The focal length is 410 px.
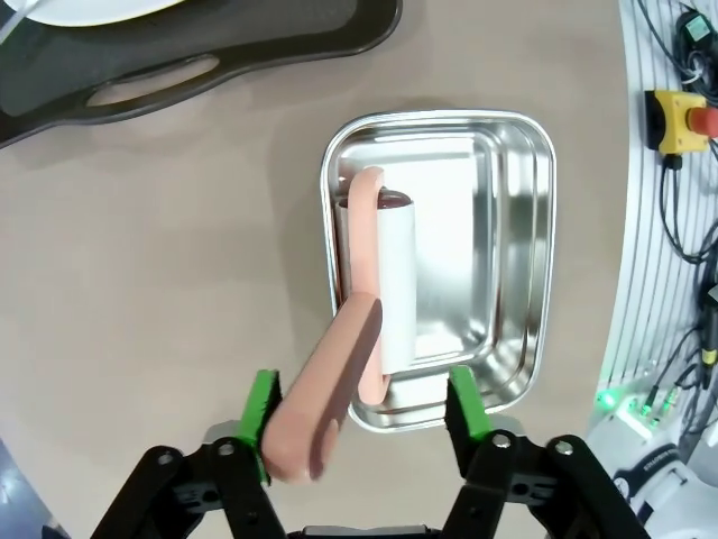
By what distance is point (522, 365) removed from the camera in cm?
25.4

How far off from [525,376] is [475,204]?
4.67 inches

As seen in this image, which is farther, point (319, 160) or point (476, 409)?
point (319, 160)

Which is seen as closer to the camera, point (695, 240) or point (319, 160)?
point (319, 160)

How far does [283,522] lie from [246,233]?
282mm

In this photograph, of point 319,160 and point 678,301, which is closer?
point 319,160

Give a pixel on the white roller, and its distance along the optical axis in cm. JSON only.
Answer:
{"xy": [395, 264], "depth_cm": 20.9}

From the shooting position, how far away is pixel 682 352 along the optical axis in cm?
54.3

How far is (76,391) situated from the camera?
260 millimetres

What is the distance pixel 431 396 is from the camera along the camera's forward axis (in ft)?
0.87

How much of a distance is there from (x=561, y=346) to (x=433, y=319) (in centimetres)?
12.6

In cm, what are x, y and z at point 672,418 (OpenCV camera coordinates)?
(51.0, 23.0, 48.9)

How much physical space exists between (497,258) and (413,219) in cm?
9.0

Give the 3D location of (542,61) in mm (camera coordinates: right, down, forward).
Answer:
(126, -146, 231)

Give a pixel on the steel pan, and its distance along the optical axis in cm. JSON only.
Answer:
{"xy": [518, 225], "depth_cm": 24.3}

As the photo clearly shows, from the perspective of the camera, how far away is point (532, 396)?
327mm

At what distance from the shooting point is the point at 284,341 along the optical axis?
272 millimetres

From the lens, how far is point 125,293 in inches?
9.54

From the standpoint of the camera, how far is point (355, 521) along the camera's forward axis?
351 mm
